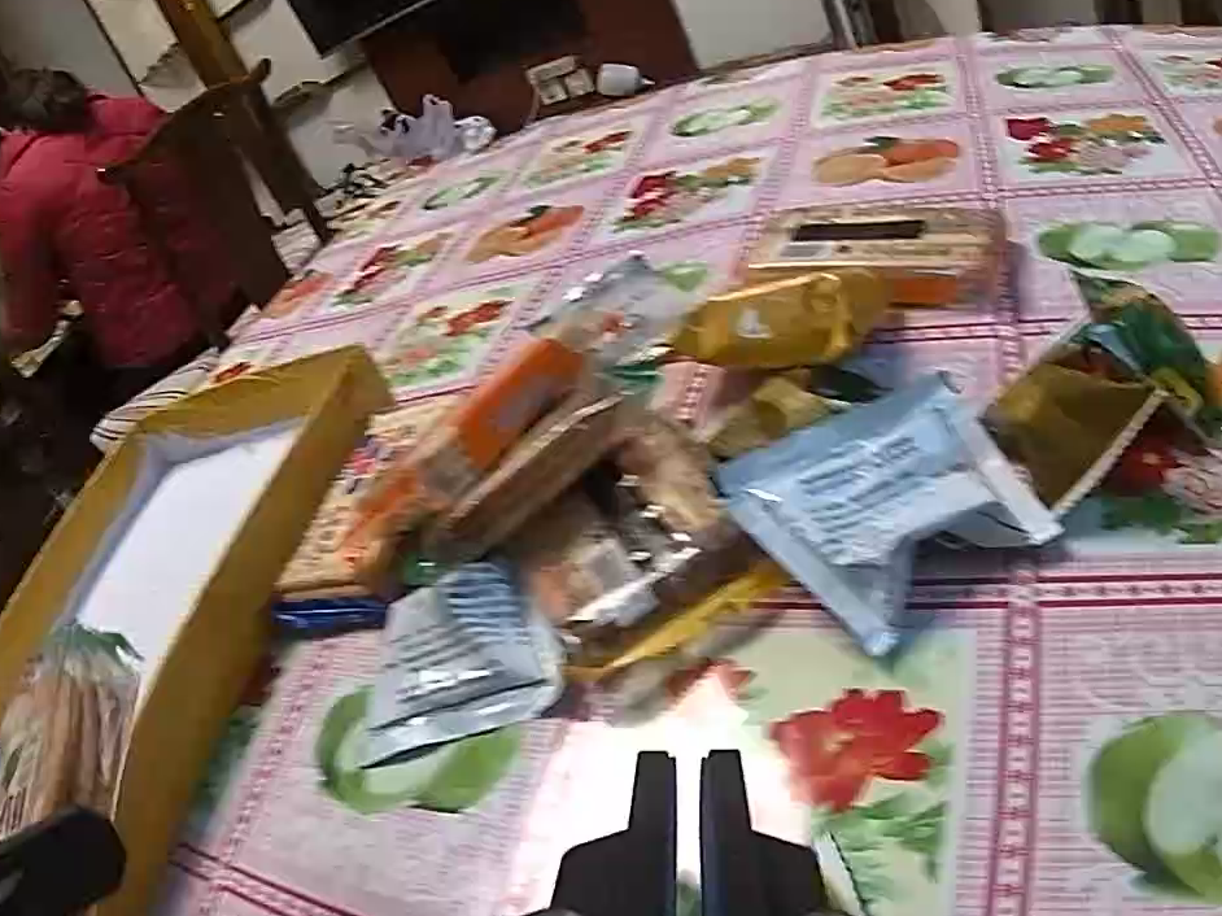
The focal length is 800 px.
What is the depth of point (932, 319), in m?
0.28
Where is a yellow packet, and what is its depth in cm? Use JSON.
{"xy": [812, 315], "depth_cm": 25.5}
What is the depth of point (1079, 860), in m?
0.15
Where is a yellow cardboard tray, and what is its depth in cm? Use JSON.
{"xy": [200, 679], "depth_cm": 26.2}
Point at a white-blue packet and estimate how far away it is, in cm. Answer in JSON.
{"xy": [841, 497], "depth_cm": 21.1}
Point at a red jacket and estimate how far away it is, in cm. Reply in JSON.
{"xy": [70, 232], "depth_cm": 101.8}
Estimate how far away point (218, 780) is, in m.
0.26
